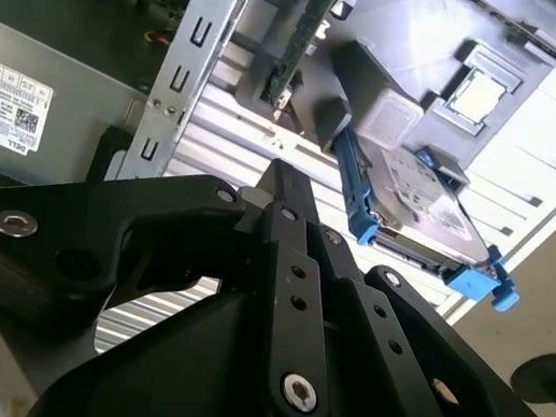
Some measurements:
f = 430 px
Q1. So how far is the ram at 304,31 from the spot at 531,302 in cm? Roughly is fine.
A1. Approx. 171 centimetres.

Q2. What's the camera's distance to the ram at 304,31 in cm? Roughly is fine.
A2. Approx. 27 centimetres.

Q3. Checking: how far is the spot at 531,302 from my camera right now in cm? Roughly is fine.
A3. Approx. 162 centimetres.

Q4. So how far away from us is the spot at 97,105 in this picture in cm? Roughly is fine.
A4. Approx. 20 centimetres.

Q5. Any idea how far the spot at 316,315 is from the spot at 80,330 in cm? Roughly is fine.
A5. Approx. 4 centimetres.

